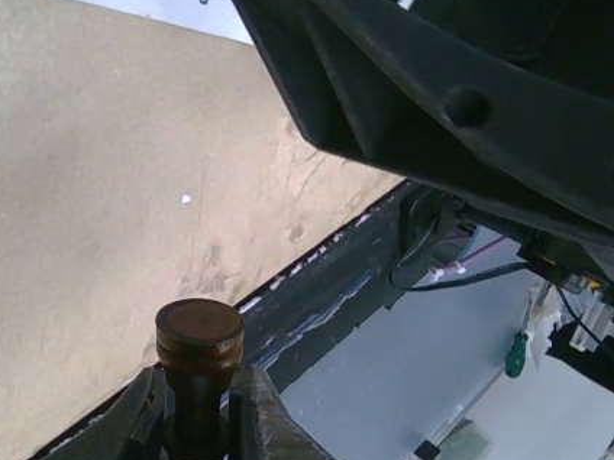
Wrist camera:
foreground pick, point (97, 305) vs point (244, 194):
point (97, 305)
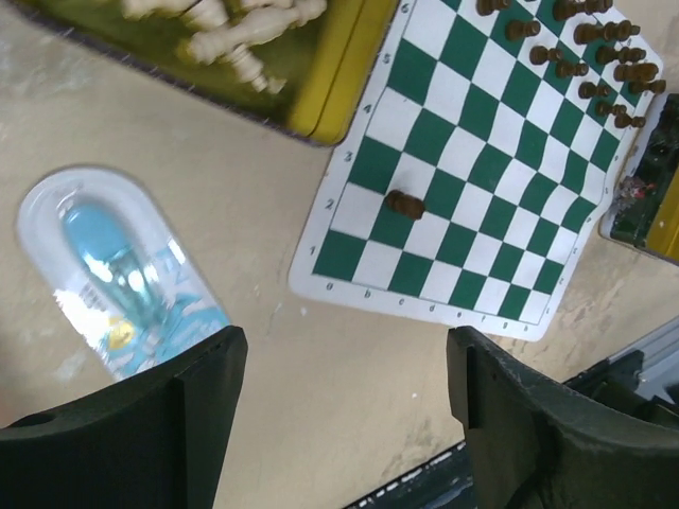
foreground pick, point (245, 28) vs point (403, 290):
point (245, 28)
